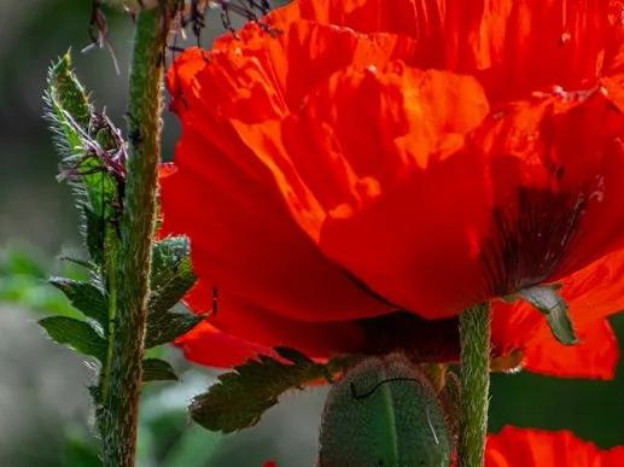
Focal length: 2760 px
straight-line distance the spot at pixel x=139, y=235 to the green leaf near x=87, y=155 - 22 millimetres
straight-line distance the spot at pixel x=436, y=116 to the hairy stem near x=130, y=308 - 58 millimetres
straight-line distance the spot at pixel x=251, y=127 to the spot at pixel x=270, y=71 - 18 millimetres
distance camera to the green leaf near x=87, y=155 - 454 millimetres
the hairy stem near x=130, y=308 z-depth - 444 millimetres
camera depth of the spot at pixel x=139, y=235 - 441 millimetres
